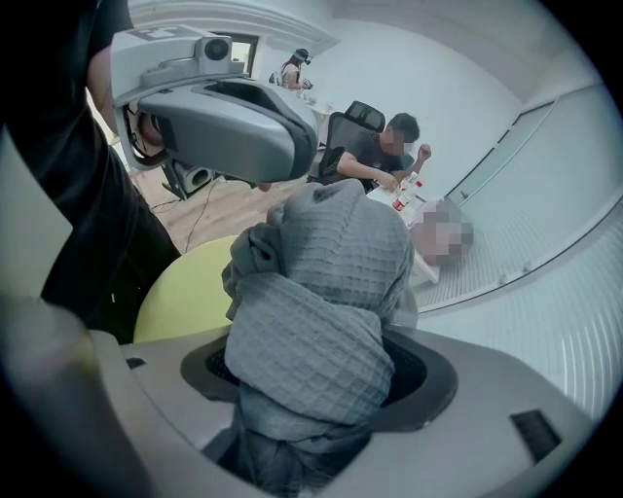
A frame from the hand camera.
For the surface at x=219, y=319 and the surface at x=263, y=211, which is farther from the camera?
Answer: The surface at x=263, y=211
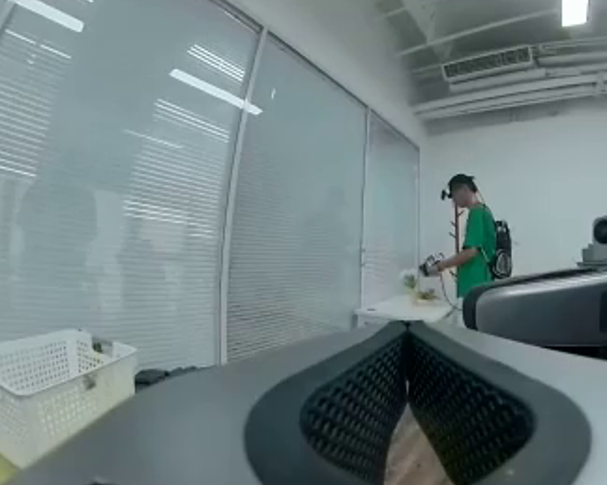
For the surface at x=276, y=210 and the surface at x=418, y=158, which is farther from the camera?
Answer: The surface at x=418, y=158
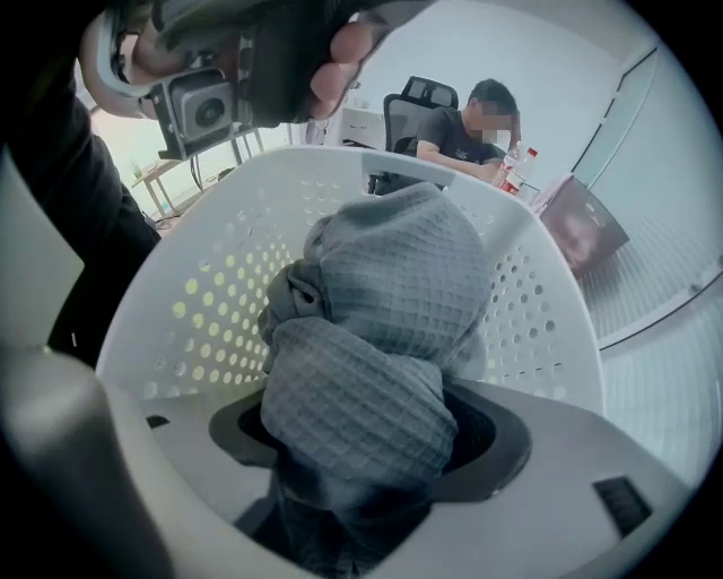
For the surface at x=241, y=148 and the surface at x=366, y=145, which is farther from the camera?
Answer: The surface at x=366, y=145
